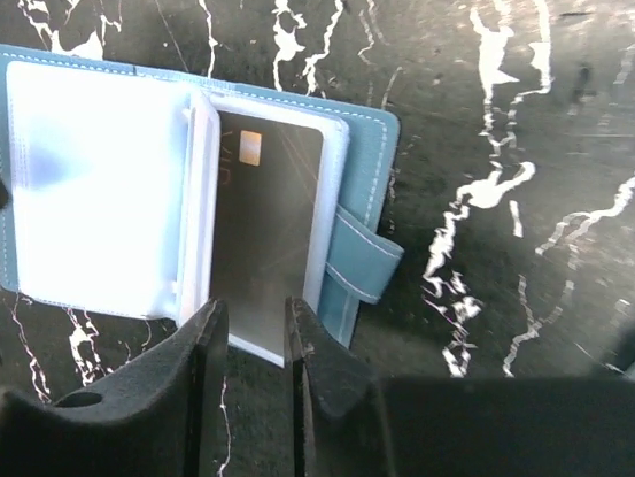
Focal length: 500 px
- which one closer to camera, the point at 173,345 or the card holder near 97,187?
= point at 173,345
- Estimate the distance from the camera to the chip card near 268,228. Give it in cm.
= 17.3
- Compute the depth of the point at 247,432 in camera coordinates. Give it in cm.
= 22.3
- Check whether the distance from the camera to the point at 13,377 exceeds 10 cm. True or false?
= True
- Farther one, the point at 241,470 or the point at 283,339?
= point at 241,470
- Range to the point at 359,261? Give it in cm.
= 16.5
